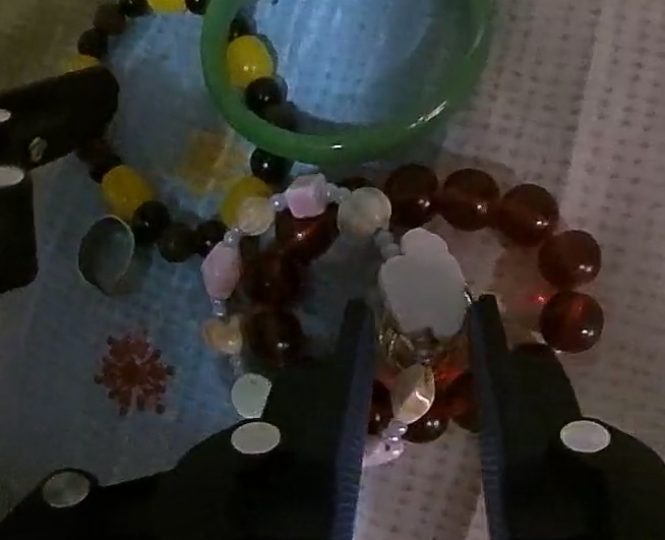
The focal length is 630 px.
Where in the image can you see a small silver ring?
[107, 254]

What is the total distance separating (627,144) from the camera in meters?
0.127

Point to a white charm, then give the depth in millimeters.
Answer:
(421, 290), 122 millimeters

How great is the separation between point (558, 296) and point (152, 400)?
10.0 centimetres

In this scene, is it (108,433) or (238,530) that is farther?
(108,433)

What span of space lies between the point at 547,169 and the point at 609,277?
28 millimetres

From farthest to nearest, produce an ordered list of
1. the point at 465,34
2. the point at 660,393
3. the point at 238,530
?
the point at 465,34 > the point at 660,393 > the point at 238,530

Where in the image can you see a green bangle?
(347, 37)

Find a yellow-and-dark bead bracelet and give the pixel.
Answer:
[148, 207]

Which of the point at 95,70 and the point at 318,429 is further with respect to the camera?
the point at 95,70

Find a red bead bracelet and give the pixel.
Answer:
[534,240]

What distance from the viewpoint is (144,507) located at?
0.253ft

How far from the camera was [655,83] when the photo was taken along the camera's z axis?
12.6 cm

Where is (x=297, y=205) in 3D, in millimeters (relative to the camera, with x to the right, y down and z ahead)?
(-8, -14, 136)

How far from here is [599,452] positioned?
0.245 ft

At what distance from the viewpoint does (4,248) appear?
92 mm

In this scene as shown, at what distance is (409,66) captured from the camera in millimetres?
146

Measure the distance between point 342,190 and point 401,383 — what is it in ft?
0.140

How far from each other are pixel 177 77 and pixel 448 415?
0.375ft

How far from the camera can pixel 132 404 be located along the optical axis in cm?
15.3

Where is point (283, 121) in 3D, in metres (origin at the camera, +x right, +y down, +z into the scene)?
(-0.013, -0.037, 0.153)

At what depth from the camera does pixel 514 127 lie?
0.136 m
